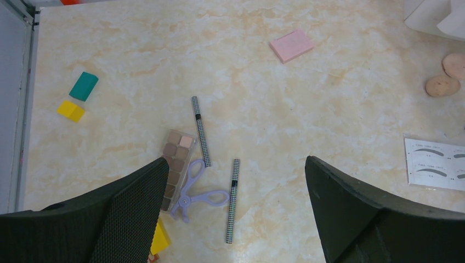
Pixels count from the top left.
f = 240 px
### With respect to the teal block located at (83, 85), does a rightward slide of the gripper in the camera image move it away from it or toward it?
away from it

### If someone looked at this image through the back of the sheet, on which side of the lilac curler would they see the teal block located at (83, 85), right or left?
right

### If the palette were moved to the opposite side of the gripper, would it then be to the left of the gripper from the camera's view?
no

### Should I tell a person facing the camera to turn to their left from the yellow block located at (71, 111) to find the palette?
yes

### Suppose the yellow block located at (71, 111) leans over sideways onto the lilac curler. Which side of the yellow block located at (71, 111) should be propped, left or right, camera's view?
right

### Rejecting the object shown higher in the frame, which of the teal block located at (83, 85) or the palette would be chosen?
the palette

